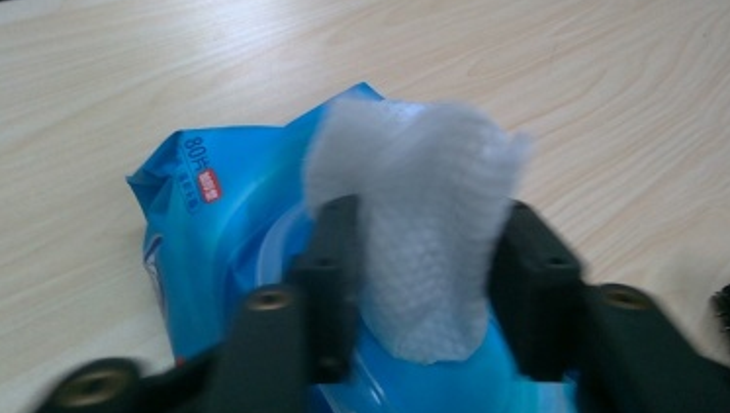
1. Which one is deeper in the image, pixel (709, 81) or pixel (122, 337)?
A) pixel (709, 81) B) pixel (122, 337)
A)
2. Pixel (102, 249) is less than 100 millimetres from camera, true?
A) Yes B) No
B)
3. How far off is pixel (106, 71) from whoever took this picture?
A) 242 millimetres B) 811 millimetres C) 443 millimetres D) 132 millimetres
A)
